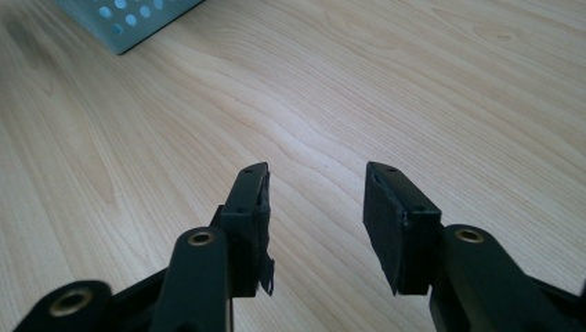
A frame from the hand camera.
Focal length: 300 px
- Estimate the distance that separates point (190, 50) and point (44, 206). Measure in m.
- 0.166 metres
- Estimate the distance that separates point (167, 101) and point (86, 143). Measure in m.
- 0.068 metres
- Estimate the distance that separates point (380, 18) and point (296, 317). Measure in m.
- 0.245 metres
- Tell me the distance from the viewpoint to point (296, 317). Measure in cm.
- 15.2 centimetres
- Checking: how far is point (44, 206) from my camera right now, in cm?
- 20.4 centimetres
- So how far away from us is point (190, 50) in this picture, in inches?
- 10.6 inches
